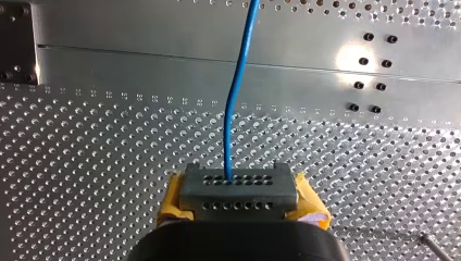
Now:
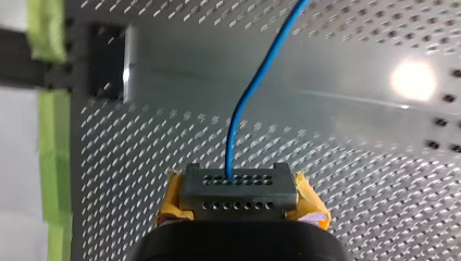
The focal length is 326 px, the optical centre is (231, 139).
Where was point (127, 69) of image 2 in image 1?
[36, 50]
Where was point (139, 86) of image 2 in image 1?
[53, 67]
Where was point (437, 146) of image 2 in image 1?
[357, 108]
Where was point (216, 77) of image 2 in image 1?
[137, 53]
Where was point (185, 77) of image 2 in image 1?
[103, 55]
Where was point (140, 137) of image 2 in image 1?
[61, 123]
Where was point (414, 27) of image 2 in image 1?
out of view
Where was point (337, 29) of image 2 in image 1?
out of view
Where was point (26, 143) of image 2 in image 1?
out of view
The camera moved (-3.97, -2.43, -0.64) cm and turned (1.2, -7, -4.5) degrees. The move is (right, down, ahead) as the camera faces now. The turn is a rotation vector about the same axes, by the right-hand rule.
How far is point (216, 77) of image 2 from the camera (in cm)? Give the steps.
Match in image 1: (137, 53)
Lens distortion: small
Without the rotation = (137, 53) rotated by (-1.2, 7, 4.5) degrees = (186, 57)
Parallax in x = 186 - 216 = -30 px
Pixels from centre = 186 - 231 = -45 px
Depth = (focal length * move right - pixels from centre * move ahead) / parallax = (326 * (-3.97) - (-45) * (-0.64)) / (-30) = (-1294.22 - 28.8) / (-30) = -1323.02 / (-30) = 44.1 cm
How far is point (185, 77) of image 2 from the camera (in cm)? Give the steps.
Match in image 1: (103, 55)
Lens distortion: small
Without the rotation = (103, 55) rotated by (-1.2, 7, 4.5) degrees = (154, 57)
Parallax in x = 154 - 185 = -31 px
Pixels from centre = 154 - 231 = -77 px
Depth = (focal length * move right - pixels from centre * move ahead) / parallax = (326 * (-3.97) - (-77) * (-0.64)) / (-31) = (-1294.22 - 49.28) / (-31) = -1343.5 / (-31) = 43.3 cm
